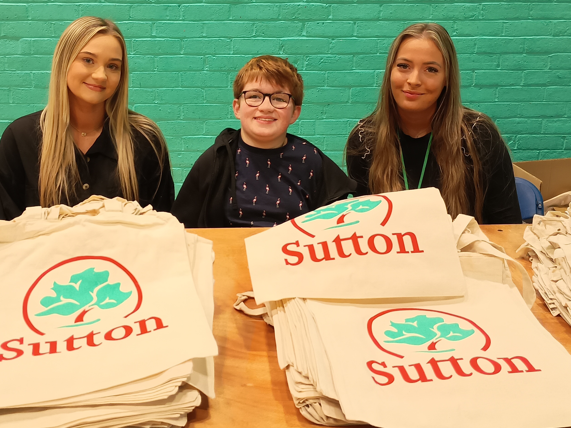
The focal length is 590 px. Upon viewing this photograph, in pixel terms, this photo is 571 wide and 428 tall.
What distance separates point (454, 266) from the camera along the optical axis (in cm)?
109

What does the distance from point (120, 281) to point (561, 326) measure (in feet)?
2.69

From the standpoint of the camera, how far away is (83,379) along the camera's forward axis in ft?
2.72

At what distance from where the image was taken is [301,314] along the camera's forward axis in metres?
1.02

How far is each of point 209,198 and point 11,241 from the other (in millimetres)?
813

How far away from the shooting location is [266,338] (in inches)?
43.0

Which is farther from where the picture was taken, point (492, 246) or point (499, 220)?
point (499, 220)

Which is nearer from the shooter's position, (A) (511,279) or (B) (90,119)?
(A) (511,279)

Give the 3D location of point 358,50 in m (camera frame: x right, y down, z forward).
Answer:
(0.41, -0.93, 3.34)

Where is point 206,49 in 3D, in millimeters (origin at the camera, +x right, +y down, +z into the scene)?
(-444, -930, 3231)

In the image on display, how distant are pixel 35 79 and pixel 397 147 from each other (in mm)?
2136

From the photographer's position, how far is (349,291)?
3.43 feet

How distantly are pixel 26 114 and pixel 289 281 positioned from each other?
261cm

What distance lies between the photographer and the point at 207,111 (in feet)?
11.0

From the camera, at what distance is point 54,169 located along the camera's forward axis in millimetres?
1934

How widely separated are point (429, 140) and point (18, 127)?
149 centimetres

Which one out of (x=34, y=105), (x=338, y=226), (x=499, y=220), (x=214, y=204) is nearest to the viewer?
(x=338, y=226)

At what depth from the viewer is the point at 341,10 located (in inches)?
128

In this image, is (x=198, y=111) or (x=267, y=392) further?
(x=198, y=111)

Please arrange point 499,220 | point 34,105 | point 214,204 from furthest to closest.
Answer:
point 34,105
point 499,220
point 214,204

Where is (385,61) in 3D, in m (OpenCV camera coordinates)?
(0.58, -0.90, 3.43)

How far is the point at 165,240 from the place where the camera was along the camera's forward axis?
1112 mm

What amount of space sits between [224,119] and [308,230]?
91.1 inches
